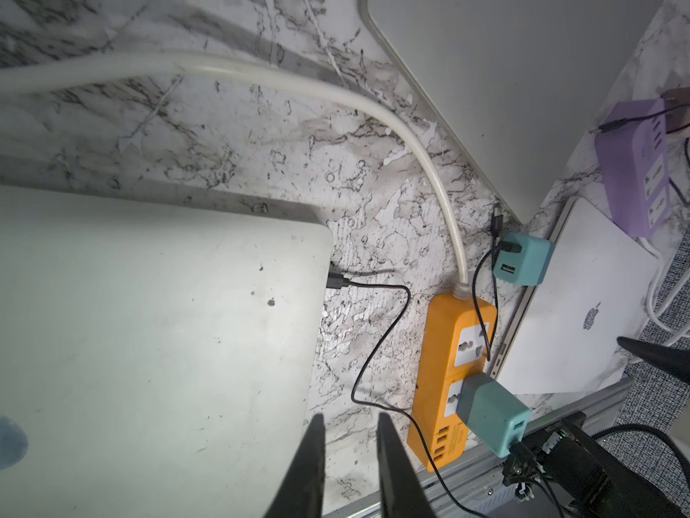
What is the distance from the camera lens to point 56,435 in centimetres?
13.5

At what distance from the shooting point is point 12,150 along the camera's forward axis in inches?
4.40

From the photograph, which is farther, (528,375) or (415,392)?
(528,375)

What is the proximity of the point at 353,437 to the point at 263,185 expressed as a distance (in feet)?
0.69

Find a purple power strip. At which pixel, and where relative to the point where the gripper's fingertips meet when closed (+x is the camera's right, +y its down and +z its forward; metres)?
[635,166], offset (0.277, -0.135, 0.184)

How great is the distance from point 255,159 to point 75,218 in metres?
0.08

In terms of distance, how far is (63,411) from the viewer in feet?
0.44

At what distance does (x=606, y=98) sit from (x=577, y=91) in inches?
2.96

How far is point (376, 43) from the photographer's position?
0.536ft

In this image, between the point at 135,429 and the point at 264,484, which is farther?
the point at 264,484

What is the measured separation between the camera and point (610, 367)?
491 millimetres

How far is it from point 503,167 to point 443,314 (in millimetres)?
114

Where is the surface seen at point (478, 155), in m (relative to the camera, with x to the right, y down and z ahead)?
(0.094, -0.068, 0.205)

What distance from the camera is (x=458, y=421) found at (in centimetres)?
25.8

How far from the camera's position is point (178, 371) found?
150mm

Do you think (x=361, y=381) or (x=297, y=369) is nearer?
(x=297, y=369)

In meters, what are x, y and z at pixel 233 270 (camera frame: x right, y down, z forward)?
(-0.058, 0.006, 0.149)

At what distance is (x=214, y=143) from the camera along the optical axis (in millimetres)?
142
